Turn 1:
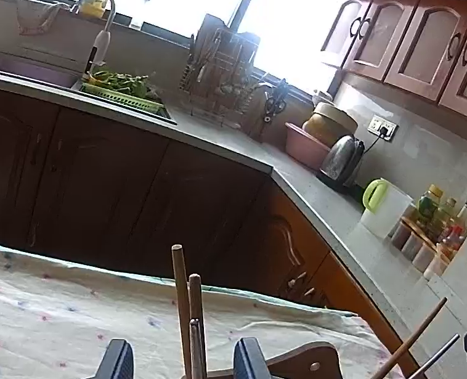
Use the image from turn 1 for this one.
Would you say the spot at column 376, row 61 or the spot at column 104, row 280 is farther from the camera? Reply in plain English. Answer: Between the spot at column 376, row 61 and the spot at column 104, row 280, the one lying at greater depth is the spot at column 376, row 61.
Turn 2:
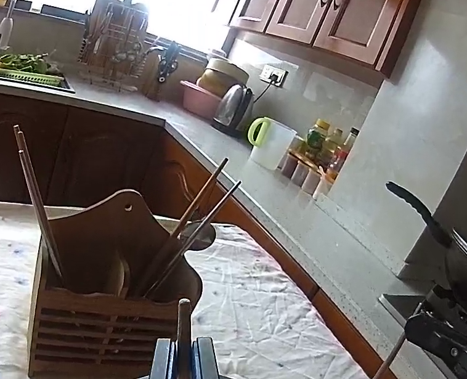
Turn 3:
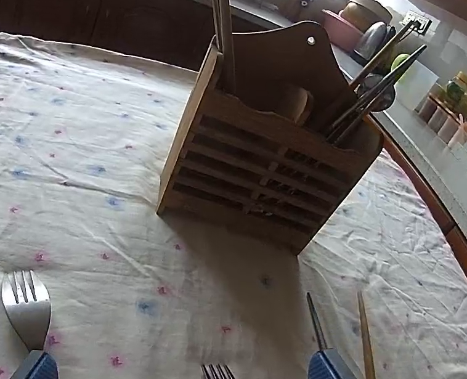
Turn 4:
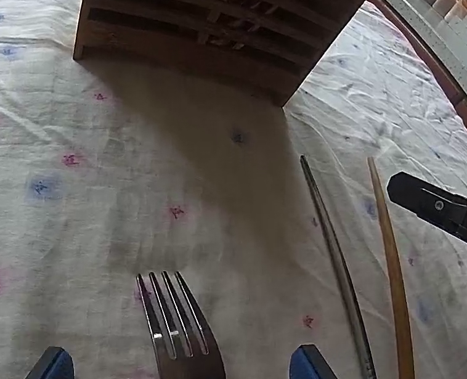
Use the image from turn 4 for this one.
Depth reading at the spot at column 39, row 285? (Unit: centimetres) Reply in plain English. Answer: Along the camera's viewing axis, the spot at column 39, row 285 is 11.8 cm out.
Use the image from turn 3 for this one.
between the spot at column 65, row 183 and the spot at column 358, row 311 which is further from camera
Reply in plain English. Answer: Of the spot at column 65, row 183 and the spot at column 358, row 311, the more distant from the viewpoint is the spot at column 358, row 311.
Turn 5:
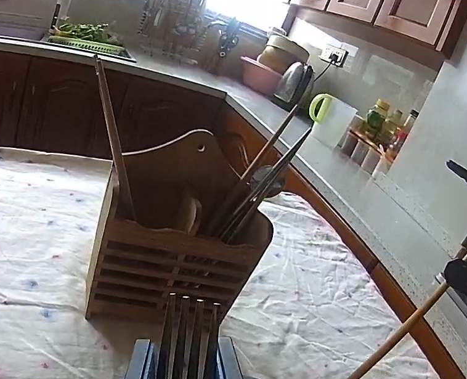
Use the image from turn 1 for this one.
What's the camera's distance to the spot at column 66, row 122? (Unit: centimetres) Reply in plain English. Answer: The camera is separated from the spot at column 66, row 122 by 105.7 cm.
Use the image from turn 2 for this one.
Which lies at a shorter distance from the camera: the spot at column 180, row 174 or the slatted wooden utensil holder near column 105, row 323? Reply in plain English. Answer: Comparing the spot at column 180, row 174 with the slatted wooden utensil holder near column 105, row 323, the nearer to the camera is the slatted wooden utensil holder near column 105, row 323.
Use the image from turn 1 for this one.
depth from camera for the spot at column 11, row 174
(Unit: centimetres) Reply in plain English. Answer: The spot at column 11, row 174 has a depth from the camera of 106.8 cm.
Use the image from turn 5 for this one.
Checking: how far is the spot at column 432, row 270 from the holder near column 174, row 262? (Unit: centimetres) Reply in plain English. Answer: From the spot at column 432, row 270 to the holder near column 174, row 262 it is 60.6 cm.
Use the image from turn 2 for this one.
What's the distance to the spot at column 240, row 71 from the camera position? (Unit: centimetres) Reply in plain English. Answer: The z-distance from the camera to the spot at column 240, row 71 is 177.3 cm.
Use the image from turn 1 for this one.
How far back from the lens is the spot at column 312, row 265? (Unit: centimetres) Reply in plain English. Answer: In camera coordinates, the spot at column 312, row 265 has a depth of 96.7 cm.
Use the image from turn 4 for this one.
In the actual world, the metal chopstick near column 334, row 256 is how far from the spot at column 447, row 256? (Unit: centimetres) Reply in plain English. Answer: The actual distance between the metal chopstick near column 334, row 256 and the spot at column 447, row 256 is close to 12.7 cm.
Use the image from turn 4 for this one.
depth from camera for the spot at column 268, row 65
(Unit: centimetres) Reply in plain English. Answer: The camera's distance to the spot at column 268, row 65 comes out to 23.0 cm.
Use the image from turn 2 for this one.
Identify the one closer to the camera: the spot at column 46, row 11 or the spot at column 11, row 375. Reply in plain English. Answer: Of the two, the spot at column 46, row 11 and the spot at column 11, row 375, the one nearest the camera is the spot at column 11, row 375.
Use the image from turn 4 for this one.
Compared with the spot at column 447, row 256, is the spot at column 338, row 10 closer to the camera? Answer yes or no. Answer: Yes.
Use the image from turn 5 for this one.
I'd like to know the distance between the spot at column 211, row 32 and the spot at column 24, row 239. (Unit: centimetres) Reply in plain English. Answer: distance from the spot at column 211, row 32 to the spot at column 24, row 239 is roughly 151.0 cm
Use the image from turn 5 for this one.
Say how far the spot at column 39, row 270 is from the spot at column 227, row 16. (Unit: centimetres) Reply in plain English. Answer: The spot at column 39, row 270 and the spot at column 227, row 16 sit about 166.7 cm from each other.
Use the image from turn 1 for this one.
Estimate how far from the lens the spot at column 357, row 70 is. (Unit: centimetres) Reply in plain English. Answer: The z-distance from the camera to the spot at column 357, row 70 is 147.9 cm.
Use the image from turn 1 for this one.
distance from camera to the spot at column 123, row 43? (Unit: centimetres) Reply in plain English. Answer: The depth at the spot at column 123, row 43 is 148.9 cm.
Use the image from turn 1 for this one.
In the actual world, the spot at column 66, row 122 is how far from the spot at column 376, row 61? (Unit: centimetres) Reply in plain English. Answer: The distance separating the spot at column 66, row 122 and the spot at column 376, row 61 is roughly 115.9 cm.
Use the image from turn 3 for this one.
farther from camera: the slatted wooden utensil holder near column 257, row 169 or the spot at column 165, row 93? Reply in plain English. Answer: Checking the slatted wooden utensil holder near column 257, row 169 against the spot at column 165, row 93, the farther from the camera turns out to be the spot at column 165, row 93.
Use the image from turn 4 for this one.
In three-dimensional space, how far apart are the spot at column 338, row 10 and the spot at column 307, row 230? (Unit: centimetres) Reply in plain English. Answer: Between the spot at column 338, row 10 and the spot at column 307, row 230, the distance is 12.8 cm.
